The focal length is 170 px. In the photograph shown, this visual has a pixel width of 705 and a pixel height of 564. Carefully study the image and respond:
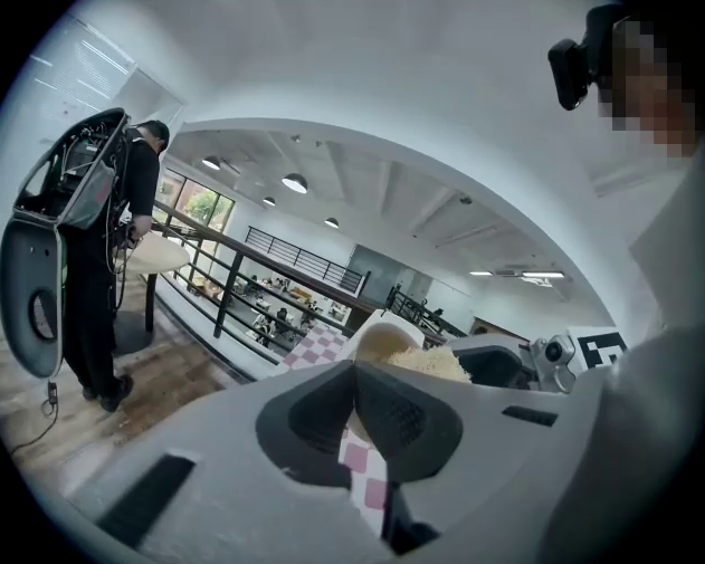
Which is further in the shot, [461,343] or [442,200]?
[442,200]

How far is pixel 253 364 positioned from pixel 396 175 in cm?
463.5

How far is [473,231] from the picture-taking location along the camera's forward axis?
4.193 meters

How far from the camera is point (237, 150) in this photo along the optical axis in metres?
3.862

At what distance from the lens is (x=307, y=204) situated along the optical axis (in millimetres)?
6713

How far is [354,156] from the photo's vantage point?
11.945ft

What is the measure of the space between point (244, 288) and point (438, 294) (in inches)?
348.07

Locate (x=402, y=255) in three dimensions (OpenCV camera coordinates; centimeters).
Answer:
(209.6, -111.5, 683.4)

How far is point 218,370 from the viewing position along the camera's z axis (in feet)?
3.452

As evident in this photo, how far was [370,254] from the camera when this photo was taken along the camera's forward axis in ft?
23.041

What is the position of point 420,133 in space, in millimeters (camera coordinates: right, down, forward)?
(515, -1114, 966)

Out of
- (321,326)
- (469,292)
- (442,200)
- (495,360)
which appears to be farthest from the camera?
(469,292)

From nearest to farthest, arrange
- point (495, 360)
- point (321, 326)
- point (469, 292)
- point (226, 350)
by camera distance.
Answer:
1. point (495, 360)
2. point (321, 326)
3. point (226, 350)
4. point (469, 292)

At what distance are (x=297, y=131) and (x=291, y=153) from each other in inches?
149.76

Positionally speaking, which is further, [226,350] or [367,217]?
[367,217]

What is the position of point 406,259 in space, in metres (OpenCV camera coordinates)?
(2.237, -0.929, 6.835)

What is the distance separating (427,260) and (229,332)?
7.082m

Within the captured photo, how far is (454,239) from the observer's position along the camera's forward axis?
529.5 centimetres

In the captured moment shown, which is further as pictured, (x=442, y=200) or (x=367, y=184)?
(x=367, y=184)

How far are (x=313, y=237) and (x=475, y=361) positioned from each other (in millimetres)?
7323

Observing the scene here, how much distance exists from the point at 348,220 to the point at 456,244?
14.210 ft

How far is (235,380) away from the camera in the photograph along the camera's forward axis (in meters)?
1.064

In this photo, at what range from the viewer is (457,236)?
5.002 m
